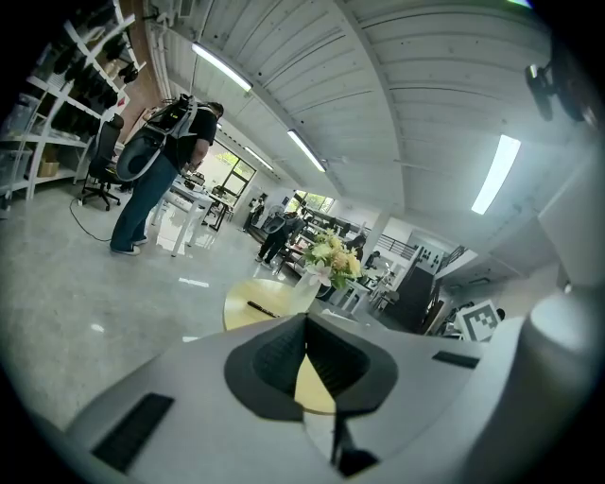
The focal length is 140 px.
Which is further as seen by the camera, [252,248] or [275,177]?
[275,177]

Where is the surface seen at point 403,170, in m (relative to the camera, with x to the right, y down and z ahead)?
(1.612, -1.190, 1.850)

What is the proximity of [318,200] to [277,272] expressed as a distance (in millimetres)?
2989

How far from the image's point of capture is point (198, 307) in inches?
41.00

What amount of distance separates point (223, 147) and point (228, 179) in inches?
45.82

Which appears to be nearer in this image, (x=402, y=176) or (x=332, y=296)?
(x=402, y=176)

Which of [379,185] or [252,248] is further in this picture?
[252,248]

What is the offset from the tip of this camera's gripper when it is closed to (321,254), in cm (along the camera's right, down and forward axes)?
(4.7, -2.6, 28.4)

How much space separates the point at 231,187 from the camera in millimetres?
4127

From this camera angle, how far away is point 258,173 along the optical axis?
14.135 ft

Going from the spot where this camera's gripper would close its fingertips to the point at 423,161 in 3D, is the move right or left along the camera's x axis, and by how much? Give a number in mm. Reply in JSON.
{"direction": "right", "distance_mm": 1794}

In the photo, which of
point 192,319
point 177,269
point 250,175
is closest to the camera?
point 192,319

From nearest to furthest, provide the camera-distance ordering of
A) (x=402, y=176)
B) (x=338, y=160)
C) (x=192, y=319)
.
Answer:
(x=192, y=319), (x=402, y=176), (x=338, y=160)

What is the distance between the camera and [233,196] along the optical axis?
425.8 cm

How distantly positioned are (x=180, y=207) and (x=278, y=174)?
12.346 ft

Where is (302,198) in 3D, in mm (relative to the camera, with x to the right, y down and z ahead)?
(30, -1597, 4703)

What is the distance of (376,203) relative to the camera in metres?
3.399

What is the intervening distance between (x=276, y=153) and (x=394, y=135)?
363.0 cm

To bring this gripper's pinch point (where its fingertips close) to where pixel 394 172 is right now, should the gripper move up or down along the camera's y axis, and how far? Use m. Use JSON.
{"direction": "up", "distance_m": 1.396}

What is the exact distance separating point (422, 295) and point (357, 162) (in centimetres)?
563.4

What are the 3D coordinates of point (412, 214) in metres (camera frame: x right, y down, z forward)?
(2.563, -0.719, 2.795)

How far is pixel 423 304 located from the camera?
170.09 inches

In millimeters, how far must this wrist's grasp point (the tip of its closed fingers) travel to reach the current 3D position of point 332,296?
3360

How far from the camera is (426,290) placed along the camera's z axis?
468.9 cm

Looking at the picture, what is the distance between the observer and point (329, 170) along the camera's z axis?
3452 millimetres

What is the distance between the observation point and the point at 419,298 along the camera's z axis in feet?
14.884

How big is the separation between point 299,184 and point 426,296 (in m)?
6.599
